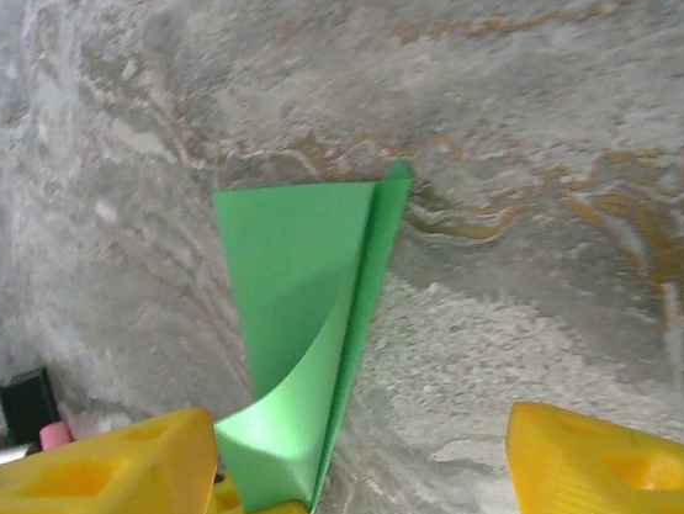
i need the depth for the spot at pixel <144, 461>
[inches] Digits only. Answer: 2.8
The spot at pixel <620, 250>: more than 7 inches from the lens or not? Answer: No.
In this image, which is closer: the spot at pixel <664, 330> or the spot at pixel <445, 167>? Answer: spot at pixel <664, 330>
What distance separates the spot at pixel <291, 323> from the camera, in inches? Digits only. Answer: 7.4
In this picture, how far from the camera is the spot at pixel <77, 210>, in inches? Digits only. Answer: 13.3
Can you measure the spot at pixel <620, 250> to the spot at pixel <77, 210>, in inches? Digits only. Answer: 13.4
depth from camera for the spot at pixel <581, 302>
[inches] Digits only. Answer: 4.4
